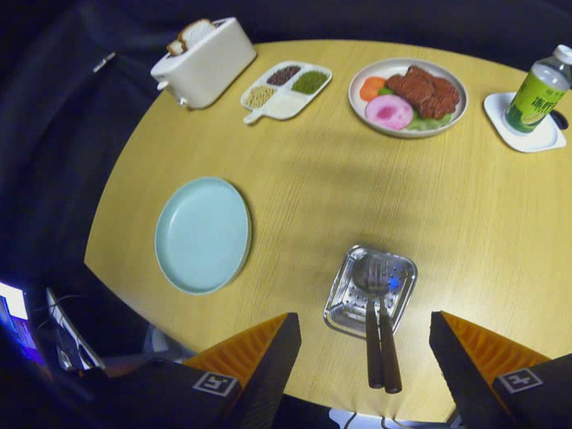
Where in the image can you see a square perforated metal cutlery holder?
(344, 308)

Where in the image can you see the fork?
(377, 273)

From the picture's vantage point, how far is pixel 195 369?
8.3 centimetres

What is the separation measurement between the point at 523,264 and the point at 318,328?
0.985 ft

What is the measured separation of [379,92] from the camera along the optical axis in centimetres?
40.2

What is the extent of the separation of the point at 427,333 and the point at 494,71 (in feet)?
1.873

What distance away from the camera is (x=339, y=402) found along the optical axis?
276 mm

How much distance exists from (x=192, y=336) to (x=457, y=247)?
45.2 centimetres

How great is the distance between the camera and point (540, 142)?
262 millimetres

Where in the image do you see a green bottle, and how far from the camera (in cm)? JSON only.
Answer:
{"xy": [539, 89], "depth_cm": 18.1}

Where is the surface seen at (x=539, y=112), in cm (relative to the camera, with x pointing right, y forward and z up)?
(33.0, 21.3, 17.3)

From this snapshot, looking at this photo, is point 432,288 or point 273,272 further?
point 273,272

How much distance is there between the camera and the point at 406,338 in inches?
10.94

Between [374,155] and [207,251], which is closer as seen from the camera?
[374,155]

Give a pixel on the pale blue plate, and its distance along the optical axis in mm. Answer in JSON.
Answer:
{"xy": [202, 235], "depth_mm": 443}

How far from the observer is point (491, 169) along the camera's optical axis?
0.979ft

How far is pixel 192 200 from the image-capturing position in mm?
468

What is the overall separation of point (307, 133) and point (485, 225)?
0.330 m

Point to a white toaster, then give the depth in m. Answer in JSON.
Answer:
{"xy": [206, 65], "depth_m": 0.476}

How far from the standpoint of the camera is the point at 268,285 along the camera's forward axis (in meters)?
0.377

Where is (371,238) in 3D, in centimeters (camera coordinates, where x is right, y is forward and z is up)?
(11.3, 34.2, -3.7)
